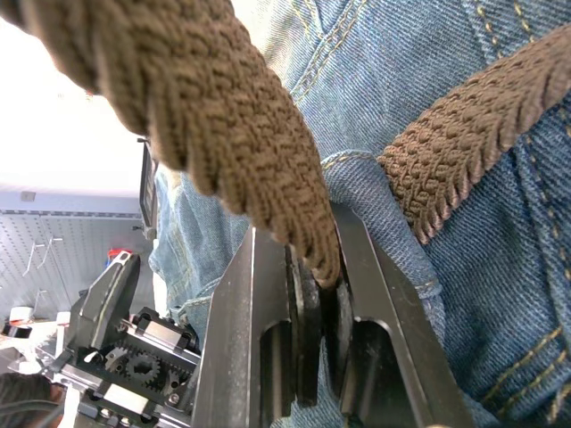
| point (x=484, y=36) depth value | 8 centimeters. |
| point (x=306, y=347) depth value | 6 centimeters. |
| point (x=475, y=67) depth value | 8 centimeters. |
| point (x=484, y=169) depth value | 8 centimeters. |
| point (x=356, y=159) depth value | 9 centimeters. |
| point (x=492, y=127) depth value | 7 centimeters. |
| camera depth of point (x=335, y=101) | 12 centimeters. |
